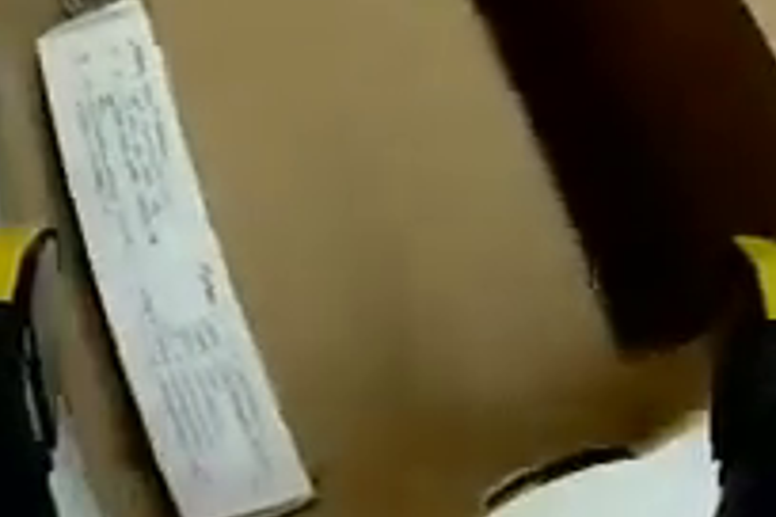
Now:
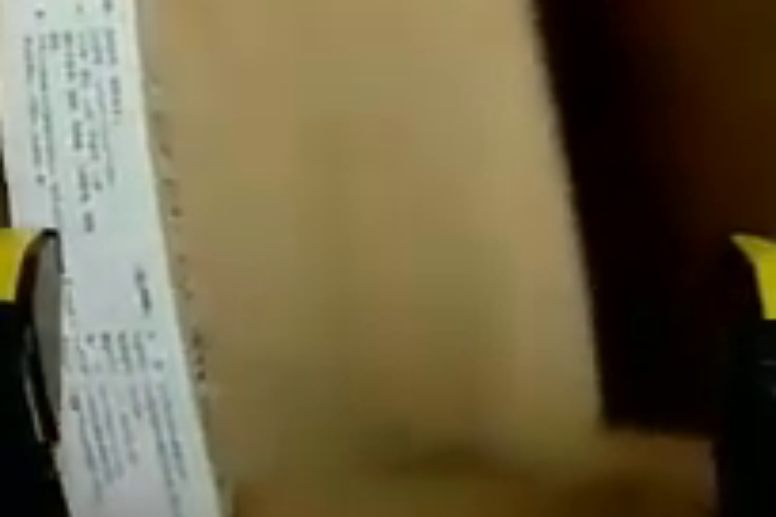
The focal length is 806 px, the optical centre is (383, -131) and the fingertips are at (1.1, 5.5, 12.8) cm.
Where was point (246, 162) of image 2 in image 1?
[265, 179]
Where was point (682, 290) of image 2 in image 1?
[657, 206]
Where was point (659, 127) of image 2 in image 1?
[612, 96]
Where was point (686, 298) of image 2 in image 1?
[662, 213]
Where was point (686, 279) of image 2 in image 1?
[660, 197]
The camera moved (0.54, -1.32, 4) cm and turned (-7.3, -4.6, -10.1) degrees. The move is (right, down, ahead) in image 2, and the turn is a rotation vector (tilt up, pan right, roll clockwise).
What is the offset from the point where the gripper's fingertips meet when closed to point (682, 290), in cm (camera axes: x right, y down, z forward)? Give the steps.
Match in image 1: (657, 206)
Lens distortion: too large to triangulate
Depth ≈ 15.8 cm
Right of the camera ≈ 6.9 cm
Down from the camera ≈ 9.7 cm
From the fingertips = (right, down, depth) - fingertips = (6.9, 9.7, 15.8) - (1.1, 5.5, 12.8) = (5.8, 4.2, 3.0) cm
If I closed now, would that point be between the fingertips? no
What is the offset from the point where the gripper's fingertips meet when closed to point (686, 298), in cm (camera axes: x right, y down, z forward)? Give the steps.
Match in image 1: (662, 213)
Lens distortion: too large to triangulate
Depth ≈ 15.7 cm
Right of the camera ≈ 7.0 cm
Down from the camera ≈ 9.9 cm
From the fingertips = (right, down, depth) - fingertips = (7.0, 9.9, 15.7) - (1.1, 5.5, 12.8) = (5.9, 4.4, 2.9) cm
If I closed now, would that point be between the fingertips? no
